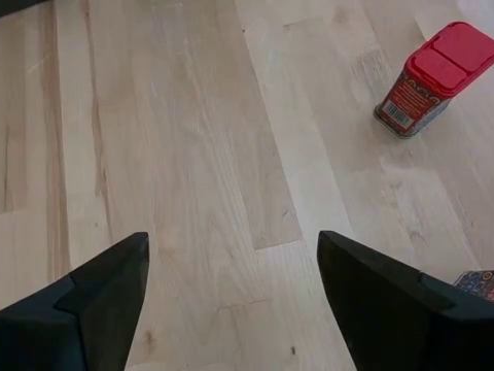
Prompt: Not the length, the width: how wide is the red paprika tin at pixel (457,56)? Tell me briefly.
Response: Roughly 4.7 cm.

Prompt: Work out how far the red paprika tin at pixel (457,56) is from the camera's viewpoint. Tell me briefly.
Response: 26.3 cm, roughly.

